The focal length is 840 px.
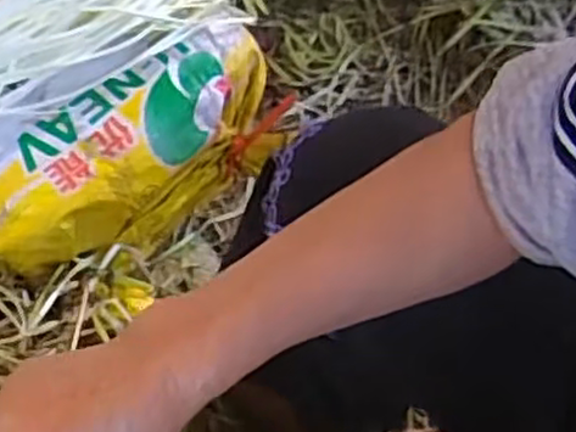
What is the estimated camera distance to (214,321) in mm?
377

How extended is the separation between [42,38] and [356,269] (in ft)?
1.393

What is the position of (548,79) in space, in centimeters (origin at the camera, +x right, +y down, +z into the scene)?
(10.5, -5.5, 37.6)

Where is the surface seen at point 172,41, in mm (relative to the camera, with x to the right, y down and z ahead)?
(-109, -162, 782)

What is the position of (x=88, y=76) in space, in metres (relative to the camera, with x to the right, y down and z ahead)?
(-0.179, -0.125, 0.737)

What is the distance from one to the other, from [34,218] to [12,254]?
0.119 feet

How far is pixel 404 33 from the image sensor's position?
3.635 feet

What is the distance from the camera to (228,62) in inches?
32.30

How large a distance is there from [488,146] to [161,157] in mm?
397

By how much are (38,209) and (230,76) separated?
0.241 metres

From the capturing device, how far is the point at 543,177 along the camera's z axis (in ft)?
1.231

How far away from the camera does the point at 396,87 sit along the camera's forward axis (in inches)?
43.08

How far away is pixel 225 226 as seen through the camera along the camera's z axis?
961mm

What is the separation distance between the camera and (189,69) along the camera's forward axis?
77.3 centimetres

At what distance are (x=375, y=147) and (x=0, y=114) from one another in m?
0.348

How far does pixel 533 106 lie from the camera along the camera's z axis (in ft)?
1.227

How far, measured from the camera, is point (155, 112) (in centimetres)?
76.1

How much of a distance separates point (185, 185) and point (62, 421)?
488mm
